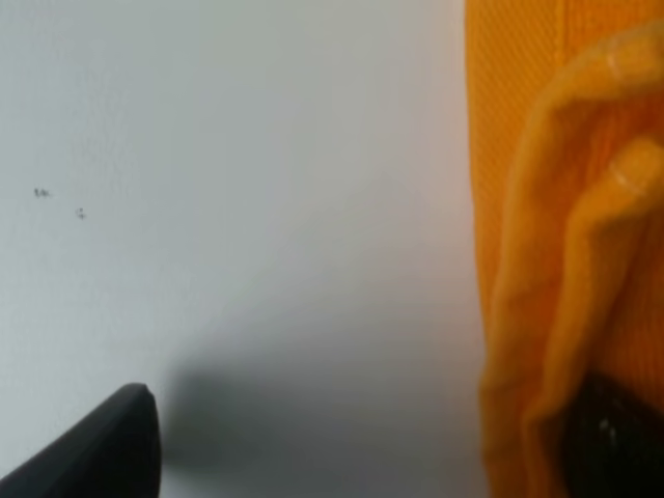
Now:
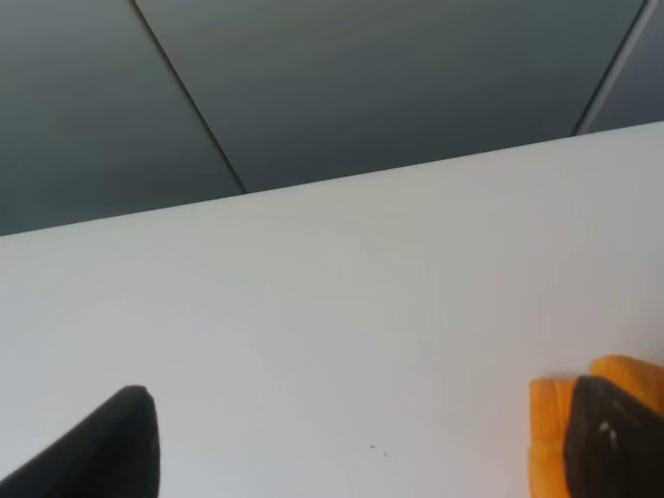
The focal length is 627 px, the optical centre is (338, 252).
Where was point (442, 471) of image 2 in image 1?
[302, 247]
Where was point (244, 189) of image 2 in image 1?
out of view
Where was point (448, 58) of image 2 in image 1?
out of view
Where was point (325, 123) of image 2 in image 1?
out of view
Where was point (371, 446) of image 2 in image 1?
[82, 180]
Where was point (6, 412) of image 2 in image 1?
out of view
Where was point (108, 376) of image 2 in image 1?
out of view
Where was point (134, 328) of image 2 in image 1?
out of view
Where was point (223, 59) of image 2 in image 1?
out of view
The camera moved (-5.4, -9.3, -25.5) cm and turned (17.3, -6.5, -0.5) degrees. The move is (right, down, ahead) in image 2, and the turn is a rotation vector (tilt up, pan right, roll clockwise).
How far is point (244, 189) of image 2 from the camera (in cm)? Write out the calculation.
Match in image 1: out of view, so can't triangulate
Depth ~ 62.3 cm
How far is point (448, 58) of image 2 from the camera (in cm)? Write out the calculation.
Match in image 1: out of view, so can't triangulate
Depth ~ 46.8 cm
